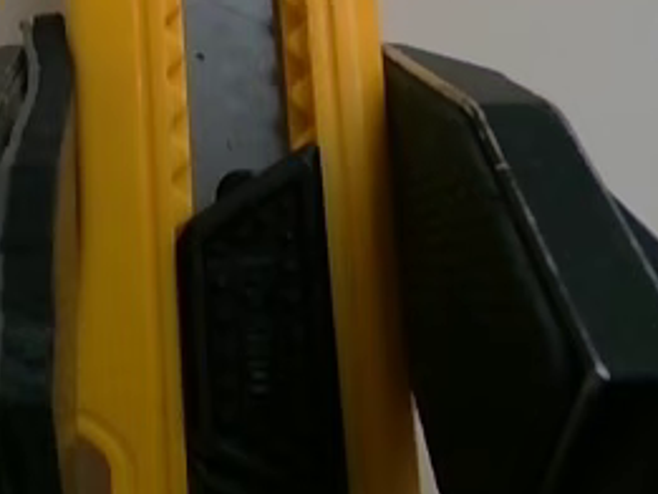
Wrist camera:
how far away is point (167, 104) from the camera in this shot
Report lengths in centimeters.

8.3 centimeters

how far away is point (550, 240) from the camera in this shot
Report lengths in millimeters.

65 millimeters

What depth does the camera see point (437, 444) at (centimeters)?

8.1 centimeters

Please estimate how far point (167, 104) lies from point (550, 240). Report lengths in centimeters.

3.4 centimeters

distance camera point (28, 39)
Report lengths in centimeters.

8.6 centimeters

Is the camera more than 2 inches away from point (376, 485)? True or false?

true

